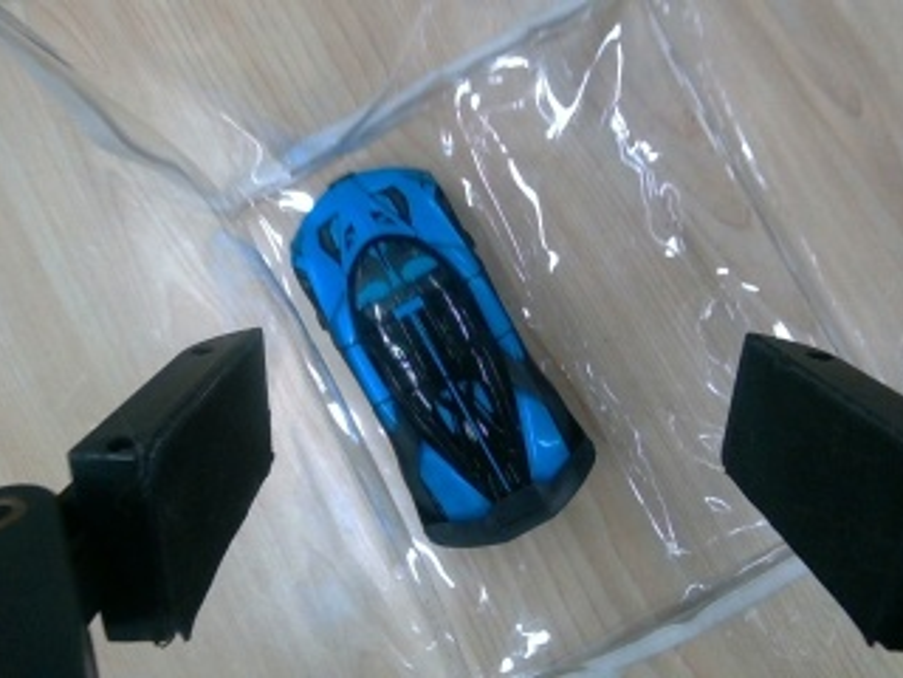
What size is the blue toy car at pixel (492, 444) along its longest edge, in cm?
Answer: 14.9 centimeters
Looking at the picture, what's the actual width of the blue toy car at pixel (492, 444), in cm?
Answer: 6.1 centimeters
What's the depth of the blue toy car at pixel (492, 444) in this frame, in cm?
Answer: 22.4 centimeters
